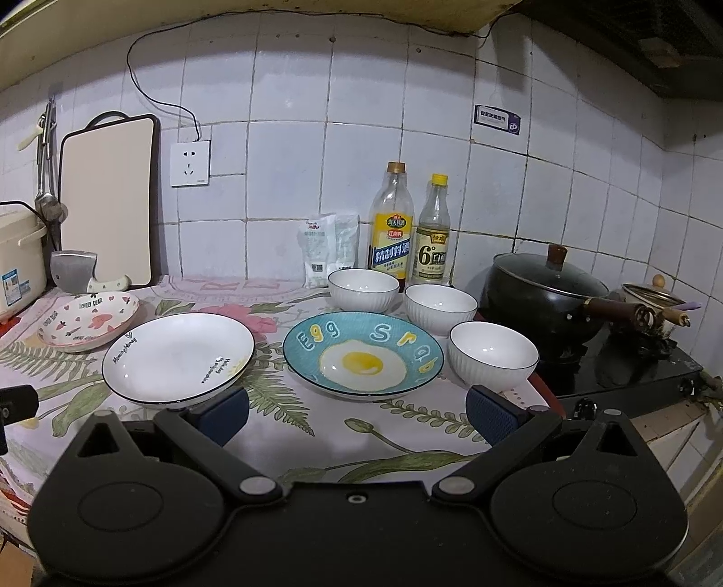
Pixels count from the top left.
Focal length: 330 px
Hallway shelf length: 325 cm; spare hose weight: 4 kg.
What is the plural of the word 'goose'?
Geese
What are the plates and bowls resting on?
A floral-patterned cloth
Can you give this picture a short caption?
Plates and bowls are set out on a kitchen counter beside a stove.
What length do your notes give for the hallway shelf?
The hallway shelf is 325 cm long.
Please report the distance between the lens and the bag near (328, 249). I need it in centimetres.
64.9
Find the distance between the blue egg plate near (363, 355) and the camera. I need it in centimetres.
44.6
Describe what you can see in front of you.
I see a kitchen counter with a floral cloth, holding three plates with different designs and three white bowls. Two bottles and a plastic packet stand against the tiled wall, with a cutting board and utensils to the left. On the right, a dark lidded pot and another pot sit on a stove.
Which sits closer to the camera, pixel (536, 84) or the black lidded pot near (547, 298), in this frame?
black lidded pot near (547, 298)
